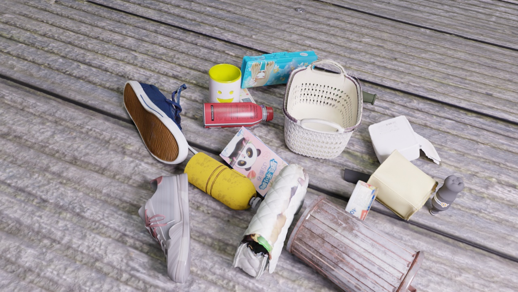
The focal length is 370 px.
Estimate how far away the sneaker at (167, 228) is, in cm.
67.6
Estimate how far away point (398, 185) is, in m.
0.750
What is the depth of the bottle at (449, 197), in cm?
76.5
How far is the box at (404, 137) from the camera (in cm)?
89.9
